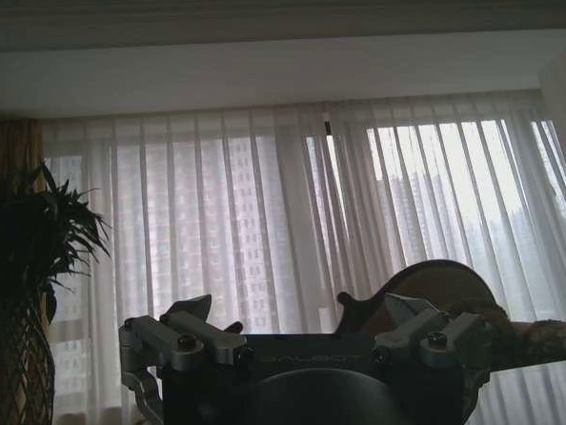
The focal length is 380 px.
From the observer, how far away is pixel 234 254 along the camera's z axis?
8.059 ft

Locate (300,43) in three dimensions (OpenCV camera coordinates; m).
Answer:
(0.091, -0.873, 1.934)

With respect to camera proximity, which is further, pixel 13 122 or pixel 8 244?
pixel 13 122

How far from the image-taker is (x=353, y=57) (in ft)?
6.963

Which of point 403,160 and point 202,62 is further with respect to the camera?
point 403,160

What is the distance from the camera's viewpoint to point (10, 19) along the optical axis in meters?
1.721

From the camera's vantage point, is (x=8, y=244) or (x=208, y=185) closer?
(x=8, y=244)

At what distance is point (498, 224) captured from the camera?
272.8cm

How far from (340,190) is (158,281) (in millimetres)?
1375

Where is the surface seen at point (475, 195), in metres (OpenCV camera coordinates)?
(1.420, -0.123, 2.767)

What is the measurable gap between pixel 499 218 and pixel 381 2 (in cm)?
175.6

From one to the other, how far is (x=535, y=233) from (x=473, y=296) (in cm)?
123.2

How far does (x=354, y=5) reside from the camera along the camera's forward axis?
1.938 m

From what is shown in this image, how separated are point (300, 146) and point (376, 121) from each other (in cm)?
63.8

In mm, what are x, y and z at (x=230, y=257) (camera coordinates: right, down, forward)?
(-345, 297, 2448)

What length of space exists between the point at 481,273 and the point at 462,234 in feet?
0.975

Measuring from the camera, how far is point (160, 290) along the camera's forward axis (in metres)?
2.354

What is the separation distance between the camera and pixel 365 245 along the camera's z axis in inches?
102.03

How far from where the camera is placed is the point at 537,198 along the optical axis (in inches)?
111.05

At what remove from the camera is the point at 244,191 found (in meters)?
2.566

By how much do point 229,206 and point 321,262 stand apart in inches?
28.63
